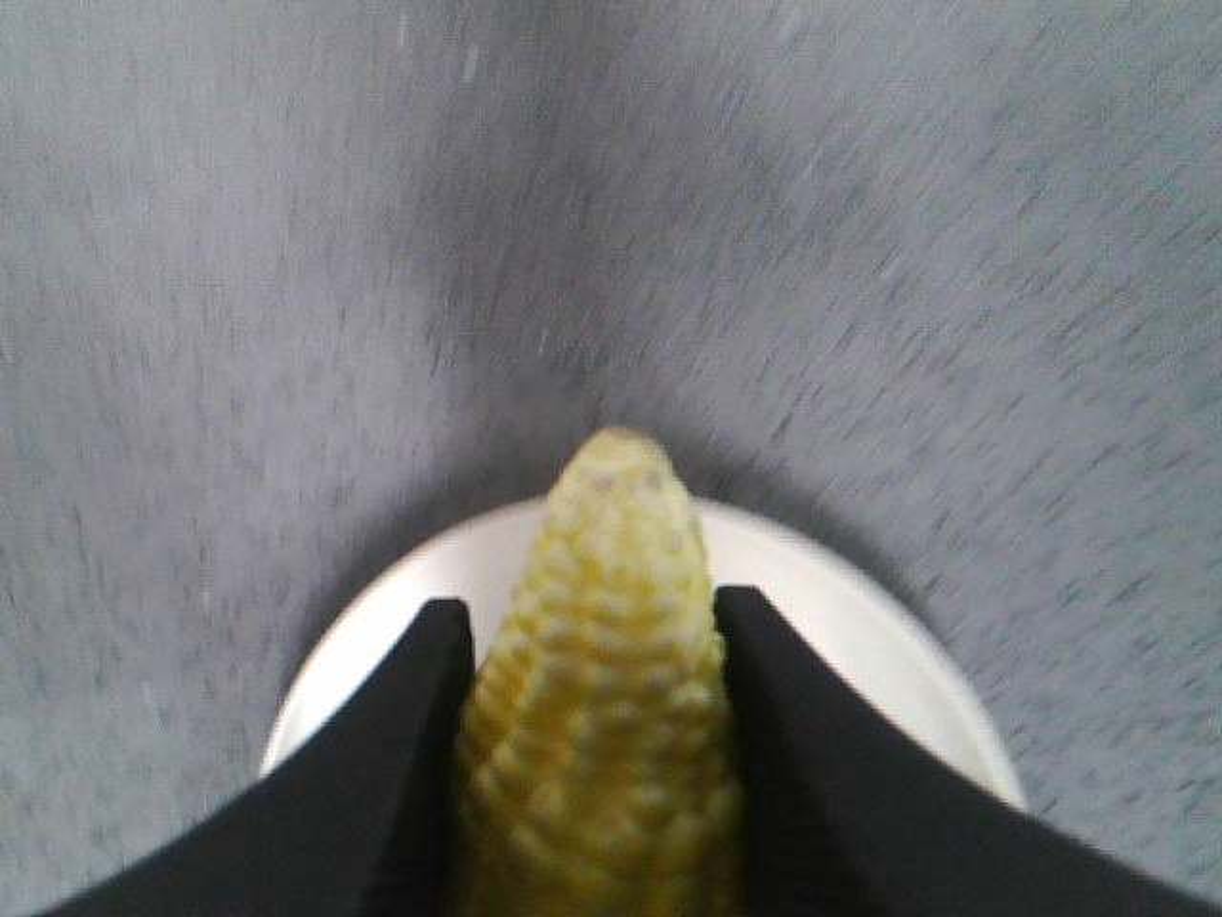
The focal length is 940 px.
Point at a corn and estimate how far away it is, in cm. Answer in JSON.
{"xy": [596, 782], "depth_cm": 8.0}
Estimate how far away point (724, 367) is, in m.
0.27
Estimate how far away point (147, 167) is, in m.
0.30
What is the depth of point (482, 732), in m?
0.09
